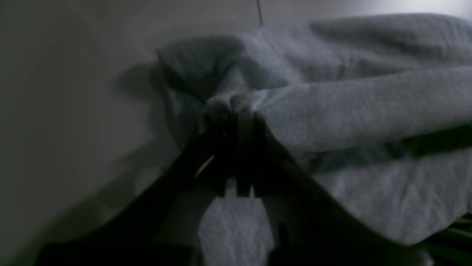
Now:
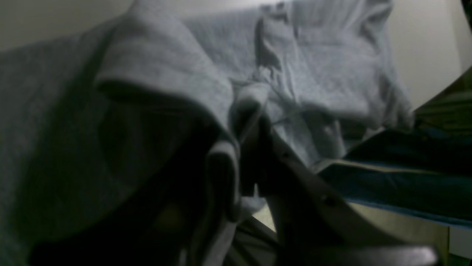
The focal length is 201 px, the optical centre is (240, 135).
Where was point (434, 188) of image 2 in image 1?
out of view
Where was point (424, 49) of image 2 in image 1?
out of view
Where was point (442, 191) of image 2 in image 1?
out of view
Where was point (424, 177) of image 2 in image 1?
out of view
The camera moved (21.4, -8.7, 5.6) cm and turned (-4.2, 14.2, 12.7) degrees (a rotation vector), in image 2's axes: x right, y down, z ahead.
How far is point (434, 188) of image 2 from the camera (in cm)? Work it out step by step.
Same point in image 1: out of view, so can't triangulate
Depth by eye: about 71.4 cm
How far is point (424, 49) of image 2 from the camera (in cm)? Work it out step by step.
Same point in image 1: out of view, so can't triangulate
Depth by eye: about 33.2 cm
